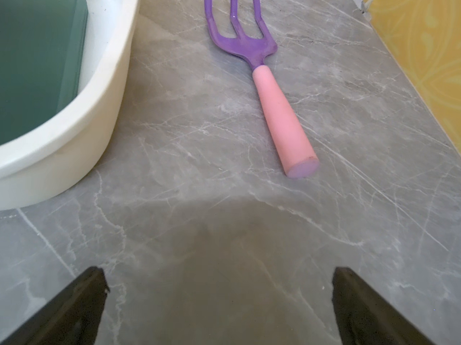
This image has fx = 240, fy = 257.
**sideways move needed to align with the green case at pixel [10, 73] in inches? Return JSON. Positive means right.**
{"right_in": -5.6}

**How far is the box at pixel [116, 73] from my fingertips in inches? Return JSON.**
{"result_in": 3.9}

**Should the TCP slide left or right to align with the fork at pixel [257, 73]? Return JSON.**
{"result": "right"}

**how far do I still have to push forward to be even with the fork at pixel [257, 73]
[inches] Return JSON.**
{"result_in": 6.7}

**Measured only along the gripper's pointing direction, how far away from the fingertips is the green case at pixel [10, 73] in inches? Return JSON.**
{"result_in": 4.3}

